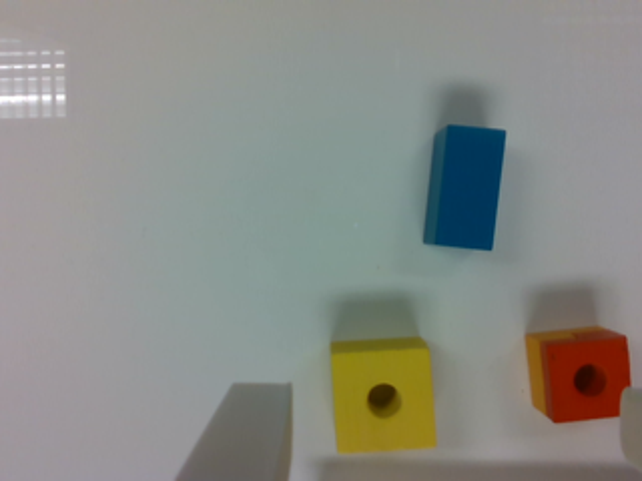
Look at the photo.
Question: Give the 3D distance separating the spot at [344, 247] and the spot at [111, 377].
A) 25.5 cm
B) 8.0 cm
C) 14.3 cm
D) 4.5 cm
Answer: C)

Question: How far is the spot at [344, 247] from me, looking through this camera?
A) 33.1 cm
B) 15.9 cm
Answer: A)

Question: please estimate depth for the spot at [263, 199]
A) 17.2 cm
B) 32.9 cm
Answer: B)

Question: Compute the depth of the spot at [624, 317] in camera coordinates.
A) 33.4 cm
B) 19.1 cm
Answer: A)

Question: From where this photo was taken, how far away is the spot at [334, 241]?
A) 33.1 cm
B) 52.8 cm
C) 20.7 cm
D) 84.5 cm
Answer: A)

Question: What distance is there between the spot at [624, 317] and the spot at [496, 283]?
A) 15.1 cm
B) 4.9 cm
C) 7.1 cm
D) 10.4 cm
Answer: C)

Question: Tell me the distance from the camera to the spot at [496, 283].
A) 14.8 cm
B) 33.3 cm
C) 22.2 cm
D) 49.9 cm
Answer: B)

Question: Please estimate how far the spot at [239, 227] lies from the spot at [334, 241].
A) 5.1 cm
B) 13.1 cm
C) 20.8 cm
D) 8.2 cm
Answer: A)

